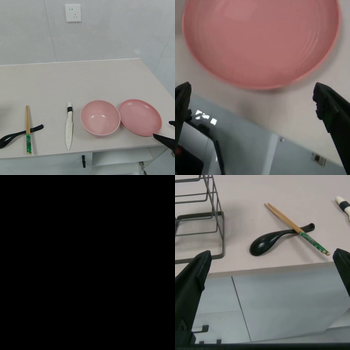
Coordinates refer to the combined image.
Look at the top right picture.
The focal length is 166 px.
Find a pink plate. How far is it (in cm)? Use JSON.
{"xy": [260, 37], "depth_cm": 19.4}
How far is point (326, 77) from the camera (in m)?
0.177
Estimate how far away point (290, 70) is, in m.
0.177
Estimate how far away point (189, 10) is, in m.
0.194
